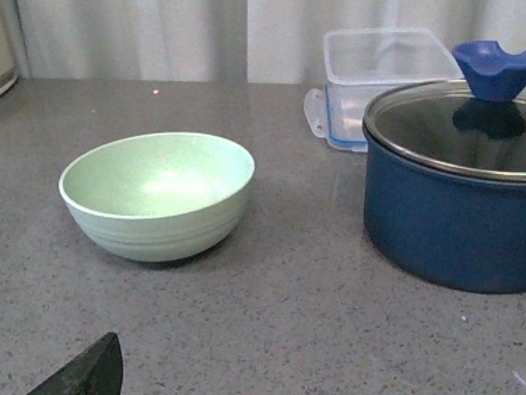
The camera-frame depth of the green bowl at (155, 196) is 447mm.
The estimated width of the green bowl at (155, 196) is 121mm.
